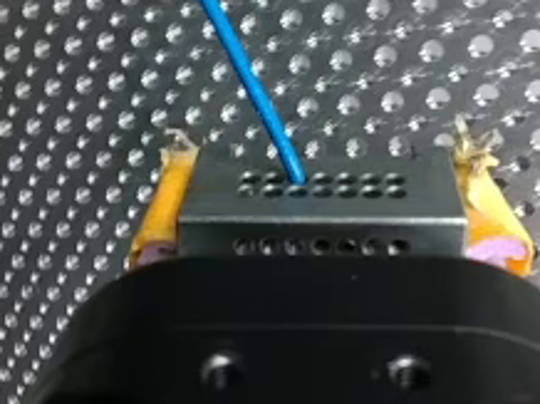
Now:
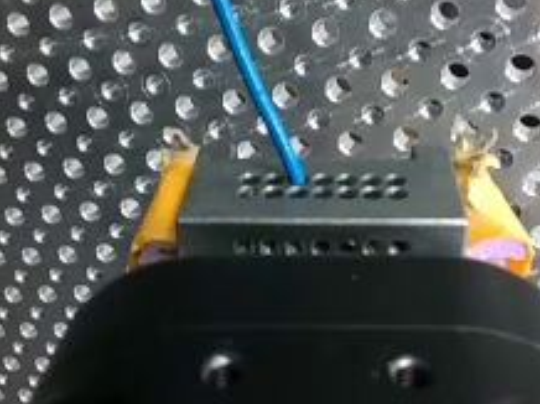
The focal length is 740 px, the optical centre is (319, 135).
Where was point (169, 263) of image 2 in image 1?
on the gripper
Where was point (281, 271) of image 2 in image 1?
on the gripper
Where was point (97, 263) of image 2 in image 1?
out of view
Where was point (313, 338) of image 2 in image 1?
on the gripper
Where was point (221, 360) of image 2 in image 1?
on the gripper
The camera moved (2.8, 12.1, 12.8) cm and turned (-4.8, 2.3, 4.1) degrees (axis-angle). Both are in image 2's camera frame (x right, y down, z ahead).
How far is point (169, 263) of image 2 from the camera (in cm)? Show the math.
In image 1: it moves with the camera, so can't triangulate
Estimated depth ≈ 8.9 cm
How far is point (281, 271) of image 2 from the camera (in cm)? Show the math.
In image 1: it moves with the camera, so can't triangulate
Estimated depth ≈ 8.8 cm
